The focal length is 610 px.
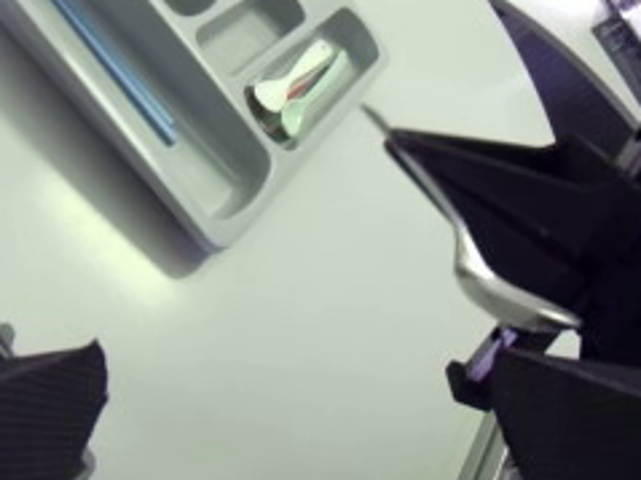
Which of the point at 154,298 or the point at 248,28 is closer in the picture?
the point at 154,298

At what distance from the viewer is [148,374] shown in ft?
1.10

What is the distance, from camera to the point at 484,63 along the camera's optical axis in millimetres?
727

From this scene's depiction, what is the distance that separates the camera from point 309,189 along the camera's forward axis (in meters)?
0.46

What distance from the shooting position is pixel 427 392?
46.7 cm

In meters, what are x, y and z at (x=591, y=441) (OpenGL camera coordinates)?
(0.037, -0.028, -0.075)

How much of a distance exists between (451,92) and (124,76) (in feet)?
1.27

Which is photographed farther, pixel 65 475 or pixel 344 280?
pixel 344 280

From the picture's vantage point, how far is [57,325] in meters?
0.31

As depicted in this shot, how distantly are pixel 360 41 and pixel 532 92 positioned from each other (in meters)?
0.36

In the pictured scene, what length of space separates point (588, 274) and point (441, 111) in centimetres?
43.9

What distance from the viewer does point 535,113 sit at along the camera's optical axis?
76.8cm

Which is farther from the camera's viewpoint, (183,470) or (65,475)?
(183,470)

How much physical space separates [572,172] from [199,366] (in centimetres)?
24.1

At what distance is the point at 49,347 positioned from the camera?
303mm

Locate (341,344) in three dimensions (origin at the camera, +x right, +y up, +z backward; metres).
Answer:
(0.016, -0.075, -0.430)

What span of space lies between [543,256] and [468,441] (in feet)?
1.05

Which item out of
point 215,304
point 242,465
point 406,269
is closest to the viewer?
point 242,465

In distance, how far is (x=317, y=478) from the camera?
378mm

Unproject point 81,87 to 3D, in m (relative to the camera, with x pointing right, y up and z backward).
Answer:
(-0.137, 0.087, -0.322)

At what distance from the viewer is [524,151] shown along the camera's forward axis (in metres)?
0.22

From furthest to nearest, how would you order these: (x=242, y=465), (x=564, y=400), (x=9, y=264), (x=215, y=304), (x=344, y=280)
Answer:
(x=344, y=280) > (x=215, y=304) > (x=242, y=465) > (x=9, y=264) > (x=564, y=400)

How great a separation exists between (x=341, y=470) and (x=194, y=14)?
13.48 inches
